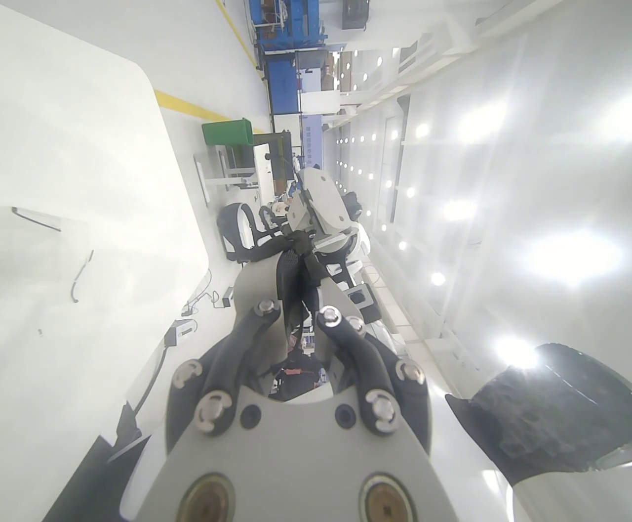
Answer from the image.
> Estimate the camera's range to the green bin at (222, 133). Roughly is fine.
Roughly 2.3 m from the viewpoint.
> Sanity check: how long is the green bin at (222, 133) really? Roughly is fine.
Around 0.5 m, longest side.
